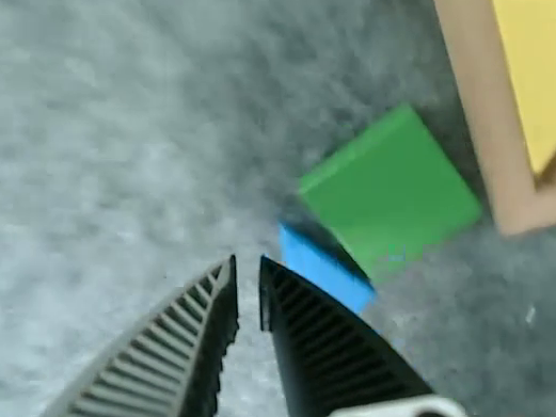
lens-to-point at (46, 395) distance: 0.17 meters.
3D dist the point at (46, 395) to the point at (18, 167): 0.08 meters.
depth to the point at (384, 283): 0.15 meters.
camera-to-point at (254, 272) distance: 0.15 meters.
